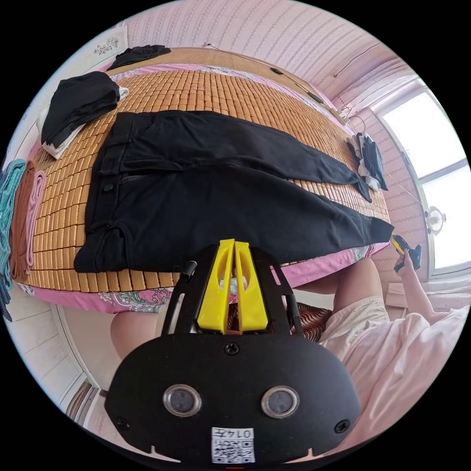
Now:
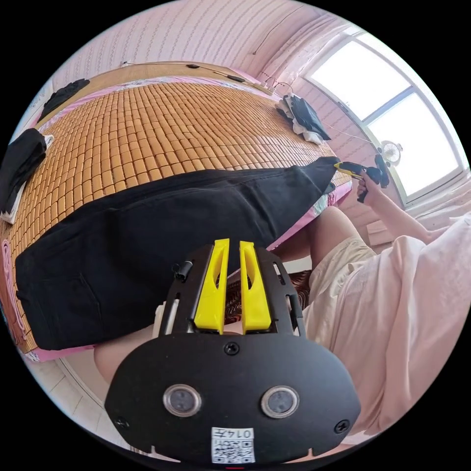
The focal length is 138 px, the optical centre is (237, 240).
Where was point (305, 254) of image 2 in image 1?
[330, 292]
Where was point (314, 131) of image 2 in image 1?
[376, 178]
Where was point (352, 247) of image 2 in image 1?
[373, 305]
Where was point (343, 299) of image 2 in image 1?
[354, 347]
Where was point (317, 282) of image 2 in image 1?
[335, 325]
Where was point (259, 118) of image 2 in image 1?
[332, 150]
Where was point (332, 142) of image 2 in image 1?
[387, 191]
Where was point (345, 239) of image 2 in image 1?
[371, 296]
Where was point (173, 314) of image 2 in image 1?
on the gripper
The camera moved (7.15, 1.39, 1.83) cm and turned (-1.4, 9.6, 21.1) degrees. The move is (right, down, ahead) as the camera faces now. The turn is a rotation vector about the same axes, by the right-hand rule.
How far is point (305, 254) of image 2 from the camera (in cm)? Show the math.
Match in image 1: (330, 292)
Lens distortion: too large to triangulate
Depth by eye ≈ 57.4 cm
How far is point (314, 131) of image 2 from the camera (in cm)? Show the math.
Match in image 1: (376, 178)
Lens distortion: too large to triangulate
Depth by eye ≈ 54.4 cm
